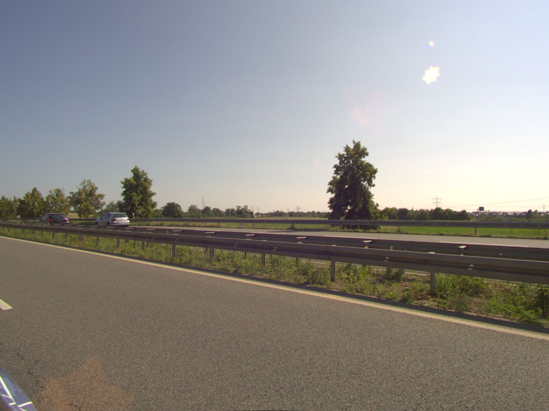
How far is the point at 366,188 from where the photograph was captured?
2660cm

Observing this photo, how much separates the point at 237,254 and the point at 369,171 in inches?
710

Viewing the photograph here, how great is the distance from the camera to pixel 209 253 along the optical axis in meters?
11.3

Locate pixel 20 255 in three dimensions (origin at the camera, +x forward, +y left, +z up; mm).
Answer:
(11956, 8965, -1710)

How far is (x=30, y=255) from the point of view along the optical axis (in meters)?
11.9

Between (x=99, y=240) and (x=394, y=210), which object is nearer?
(x=99, y=240)

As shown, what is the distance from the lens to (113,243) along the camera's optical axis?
48.8 ft

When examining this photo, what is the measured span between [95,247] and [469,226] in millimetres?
18502

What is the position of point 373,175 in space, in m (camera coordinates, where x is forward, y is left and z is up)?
(26.52, -7.61, 2.29)

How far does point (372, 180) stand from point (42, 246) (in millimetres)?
21559

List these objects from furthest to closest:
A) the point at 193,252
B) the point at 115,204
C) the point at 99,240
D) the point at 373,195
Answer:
the point at 115,204
the point at 373,195
the point at 99,240
the point at 193,252

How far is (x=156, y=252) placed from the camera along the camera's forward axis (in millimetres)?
12089

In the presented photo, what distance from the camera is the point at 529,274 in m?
4.78

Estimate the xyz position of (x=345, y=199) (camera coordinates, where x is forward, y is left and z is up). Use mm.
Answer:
(26148, -5393, 484)

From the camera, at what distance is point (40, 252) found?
12620mm

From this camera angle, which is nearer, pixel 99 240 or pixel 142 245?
pixel 142 245

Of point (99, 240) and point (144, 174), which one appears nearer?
point (99, 240)

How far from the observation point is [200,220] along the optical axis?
31605 mm

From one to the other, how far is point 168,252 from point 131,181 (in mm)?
35223

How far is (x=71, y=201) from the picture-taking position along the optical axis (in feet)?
171

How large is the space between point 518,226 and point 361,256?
1481cm

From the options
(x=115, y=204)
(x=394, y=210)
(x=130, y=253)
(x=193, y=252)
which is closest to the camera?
(x=193, y=252)

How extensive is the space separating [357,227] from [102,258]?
19825 millimetres
